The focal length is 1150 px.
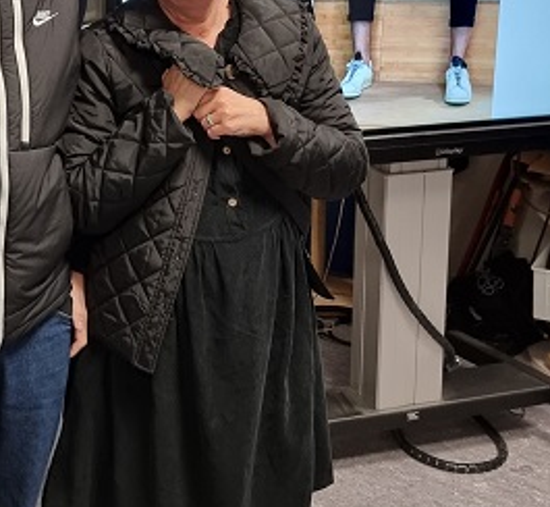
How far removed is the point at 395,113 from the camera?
2.54 m

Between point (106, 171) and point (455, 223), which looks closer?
point (106, 171)

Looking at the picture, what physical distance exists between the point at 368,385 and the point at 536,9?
0.98 meters

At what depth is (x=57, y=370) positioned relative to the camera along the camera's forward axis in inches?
63.4

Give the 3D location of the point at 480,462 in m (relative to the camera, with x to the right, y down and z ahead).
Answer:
(0.50, 0.51, 2.95)

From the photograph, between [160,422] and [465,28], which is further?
[465,28]

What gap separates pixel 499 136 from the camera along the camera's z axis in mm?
2674

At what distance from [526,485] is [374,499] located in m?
0.38

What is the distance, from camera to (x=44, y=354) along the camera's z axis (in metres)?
1.58

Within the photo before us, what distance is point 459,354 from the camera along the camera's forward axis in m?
3.27

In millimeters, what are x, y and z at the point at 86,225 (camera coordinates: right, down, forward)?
(-261, -38, 1572)

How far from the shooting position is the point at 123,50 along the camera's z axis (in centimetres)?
161

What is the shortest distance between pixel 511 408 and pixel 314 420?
52.3 inches

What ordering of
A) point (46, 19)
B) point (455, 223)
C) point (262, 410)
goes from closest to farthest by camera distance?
point (46, 19) → point (262, 410) → point (455, 223)

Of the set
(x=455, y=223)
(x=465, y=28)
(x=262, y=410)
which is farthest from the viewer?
(x=455, y=223)

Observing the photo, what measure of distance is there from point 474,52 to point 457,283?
1.14m

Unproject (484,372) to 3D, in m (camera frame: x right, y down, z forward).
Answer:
(0.54, 0.31, 3.12)

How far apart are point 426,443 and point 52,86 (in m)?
1.83

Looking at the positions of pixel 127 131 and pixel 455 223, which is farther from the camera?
pixel 455 223

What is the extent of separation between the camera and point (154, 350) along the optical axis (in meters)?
1.62

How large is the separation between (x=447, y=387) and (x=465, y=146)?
0.71m

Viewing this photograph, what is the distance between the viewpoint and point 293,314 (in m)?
1.74

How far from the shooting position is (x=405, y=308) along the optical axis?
2.85 meters
